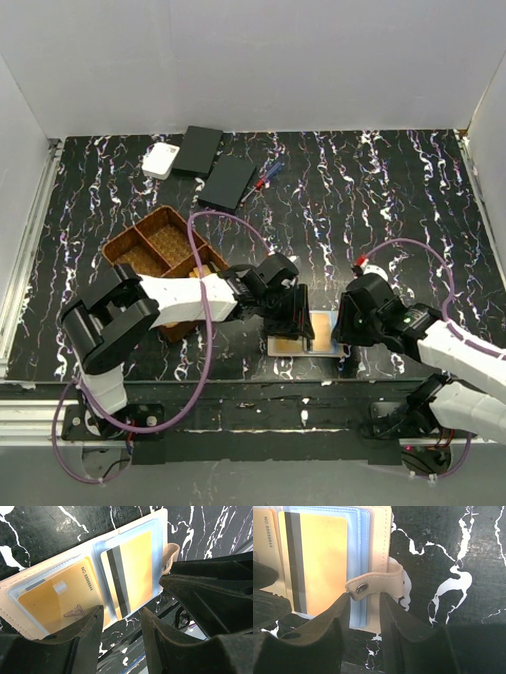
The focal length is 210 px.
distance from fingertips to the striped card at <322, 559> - 4 centimeters
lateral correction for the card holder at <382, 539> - right 2 centimeters
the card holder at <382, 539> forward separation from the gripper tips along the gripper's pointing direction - 3 centimeters
